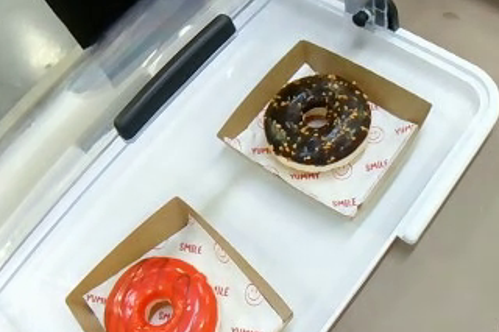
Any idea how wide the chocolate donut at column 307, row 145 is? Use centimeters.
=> 9.1 cm.
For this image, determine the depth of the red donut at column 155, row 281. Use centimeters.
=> 42.2 cm.
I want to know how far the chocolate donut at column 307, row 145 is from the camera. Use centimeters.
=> 47.4 cm.
